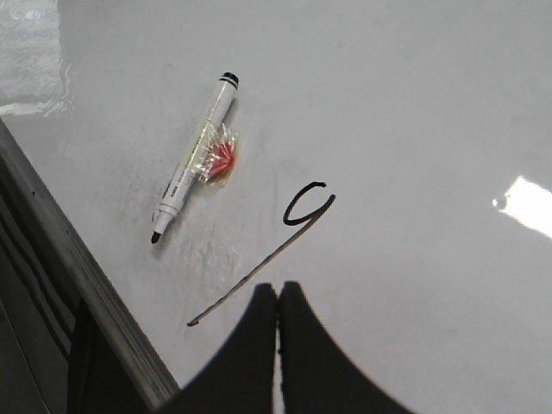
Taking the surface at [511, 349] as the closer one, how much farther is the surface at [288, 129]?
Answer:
I'd say 10.8 centimetres.
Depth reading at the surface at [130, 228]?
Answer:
Close to 32.4 centimetres.
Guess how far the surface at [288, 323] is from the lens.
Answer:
About 8.8 centimetres.
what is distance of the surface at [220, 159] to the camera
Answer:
The camera is 32.0 centimetres from the surface at [220, 159].
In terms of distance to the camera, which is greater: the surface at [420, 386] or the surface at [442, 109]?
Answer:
It would be the surface at [442, 109].
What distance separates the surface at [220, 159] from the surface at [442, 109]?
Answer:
approx 16.0 centimetres
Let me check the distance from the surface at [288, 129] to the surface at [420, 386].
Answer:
roughly 18.8 centimetres
